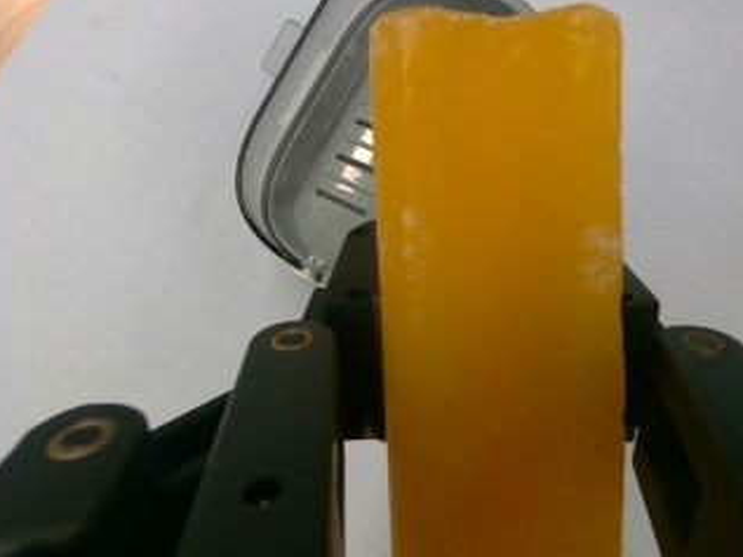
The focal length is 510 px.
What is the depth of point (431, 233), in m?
0.072
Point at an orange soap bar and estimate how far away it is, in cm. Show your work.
Position in the image: (499, 88)
Edges: (382, 283), (621, 280)
Span in pixels = sqrt((621 - 382)^2 + (283 - 280)^2) = 239 px
Actual span: about 3.5 cm
Distance = focal length * actual span / span in pixels = 510 * 3.5 / 239 = 7.5 cm
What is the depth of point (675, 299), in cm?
21.6
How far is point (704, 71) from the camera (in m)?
0.227
